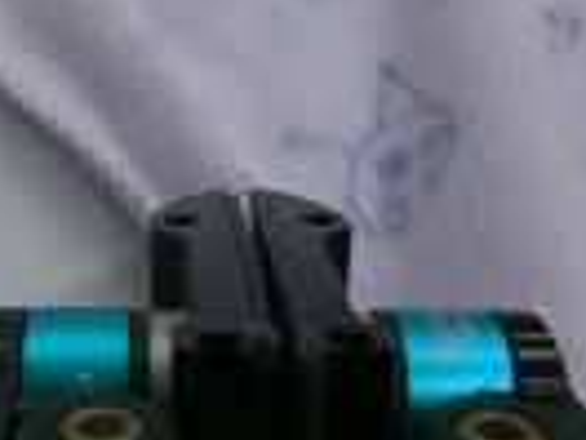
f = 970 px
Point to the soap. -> Not in this picture
Estimate depth: the point at (521, 202). No need to be exact. Spell it out. -> One hundred twenty-five millimetres
Which is closer to the camera if you compare the point at (432, 393) and the point at (463, 291)? -> The point at (432, 393)
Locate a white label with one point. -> White label not visible
